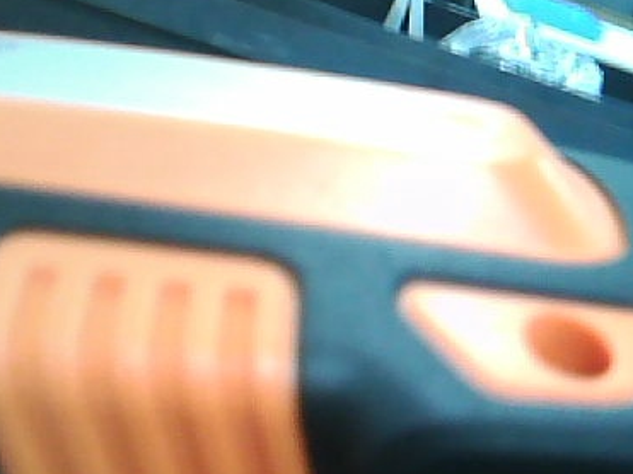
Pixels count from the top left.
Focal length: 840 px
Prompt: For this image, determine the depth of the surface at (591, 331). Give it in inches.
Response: About 2 in.

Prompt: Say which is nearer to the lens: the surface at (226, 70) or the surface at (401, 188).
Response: The surface at (401, 188).

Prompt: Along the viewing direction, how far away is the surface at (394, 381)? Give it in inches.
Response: About 2 in.

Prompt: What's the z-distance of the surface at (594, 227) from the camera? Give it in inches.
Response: About 3 in.

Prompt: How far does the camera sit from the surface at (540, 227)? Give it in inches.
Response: About 3 in.

